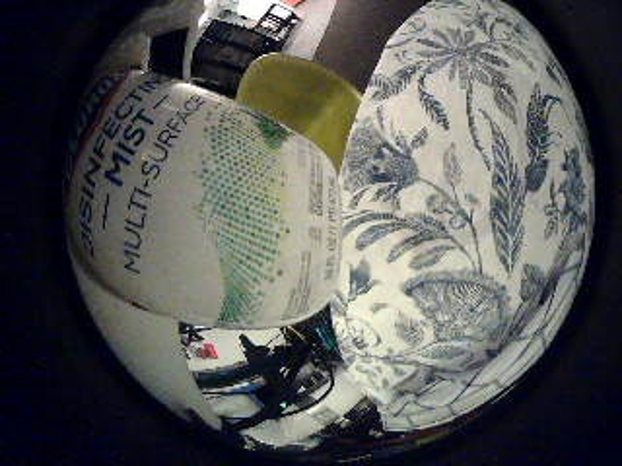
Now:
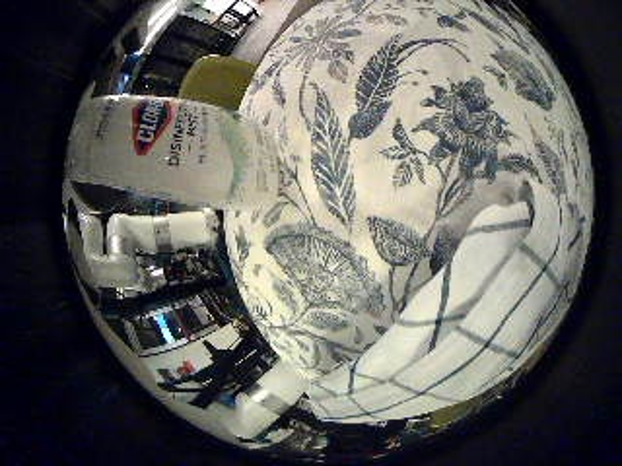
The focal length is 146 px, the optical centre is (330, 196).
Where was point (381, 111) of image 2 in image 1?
[545, 168]
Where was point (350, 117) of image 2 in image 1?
[526, 167]
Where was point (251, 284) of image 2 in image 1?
[359, 318]
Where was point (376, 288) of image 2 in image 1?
[505, 320]
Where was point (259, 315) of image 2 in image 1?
[353, 344]
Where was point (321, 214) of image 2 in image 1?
[491, 262]
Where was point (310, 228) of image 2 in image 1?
[474, 275]
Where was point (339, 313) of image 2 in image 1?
[464, 344]
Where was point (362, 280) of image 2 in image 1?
[500, 316]
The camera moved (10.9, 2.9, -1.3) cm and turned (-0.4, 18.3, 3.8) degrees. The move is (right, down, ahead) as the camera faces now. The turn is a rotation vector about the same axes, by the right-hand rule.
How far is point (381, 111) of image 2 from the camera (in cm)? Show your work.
Same point in image 1: (545, 168)
Lens distortion: too large to triangulate
Estimated depth ~ 9.4 cm
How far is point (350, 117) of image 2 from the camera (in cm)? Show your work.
Same point in image 1: (526, 167)
Lens distortion: too large to triangulate
Estimated depth ~ 10.4 cm
